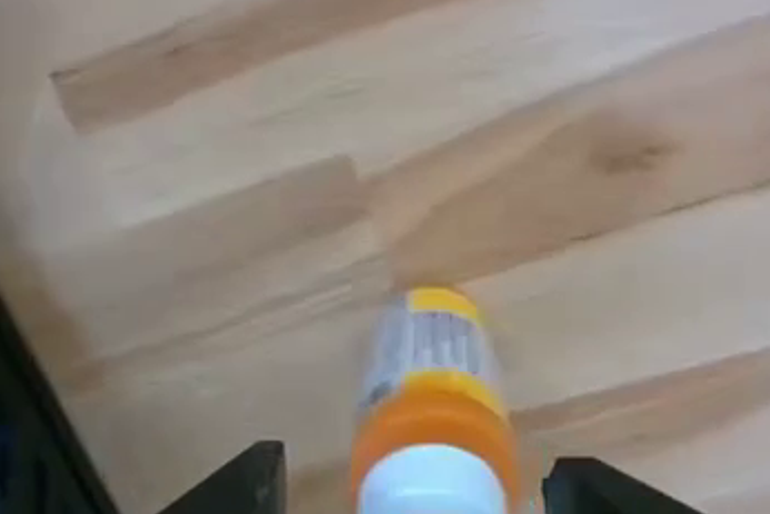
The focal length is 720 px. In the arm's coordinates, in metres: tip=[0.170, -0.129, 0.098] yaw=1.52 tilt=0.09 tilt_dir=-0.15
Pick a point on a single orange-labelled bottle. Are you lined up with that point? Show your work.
Single orange-labelled bottle: at (430, 421)
Going straight down, the gripper lands at: (418, 429)
Gap right in the image ≈ 0.002 m
Gap up in the image ≈ -0.001 m
Image right, in the arm's axes = (cos(yaw), sin(yaw)) = (cos(1.52), sin(1.52)) = (0.051, 0.999)
Image up, in the arm's axes = (-sin(yaw), cos(yaw)) = (-0.999, 0.051)
Move = gap right × image right + gap up × image up = 0.002 × (0.051, 0.999) + (-0.001) × (-0.999, 0.051) = (0.001, 0.002) m
New position = tip + move = (0.170, -0.129) + (0.001, 0.002) = (0.171, -0.127) m
Length of the move = √(0.001² + 0.002²) = 0.002 m
Lined up (within 0.02 m)? 0.002 < 0.02, so yes
